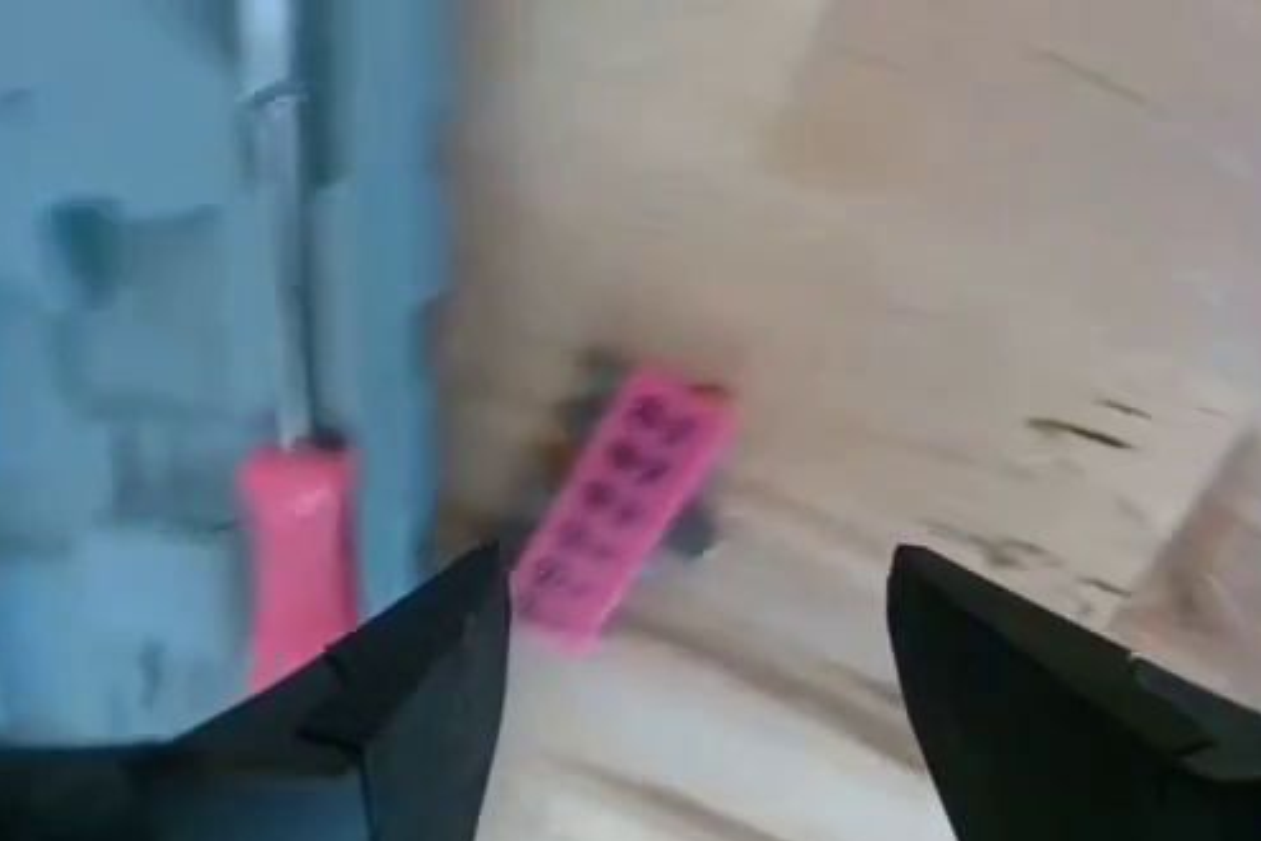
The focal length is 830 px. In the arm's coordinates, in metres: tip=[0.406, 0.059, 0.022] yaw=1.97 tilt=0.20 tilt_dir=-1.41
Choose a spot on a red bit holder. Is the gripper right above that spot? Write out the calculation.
Red bit holder: at (650, 454)
Spot straight below the gripper: (741, 512)
Offset right in the image ≈ -0.015 m
Offset up in the image ≈ 0.012 m
Image right, in the arm's axes = (cos(yaw), sin(yaw)) = (cos(1.97), sin(1.97)) = (-0.389, 0.921)
Image up, in the arm's axes = (-sin(yaw), cos(yaw)) = (-0.921, -0.389)
Move = offset right × image right + offset up × image up = -0.015 × (-0.389, 0.921) + 0.012 × (-0.921, -0.389) = (-0.005, -0.018) m
New position = tip + move = (0.406, 0.059) + (-0.005, -0.018) = (0.401, 0.041) m
Length of the move = √((-0.005)² + (-0.018)²) = 0.019 m
Lined up (within 0.02 m)? 0.019 < 0.02, so yes
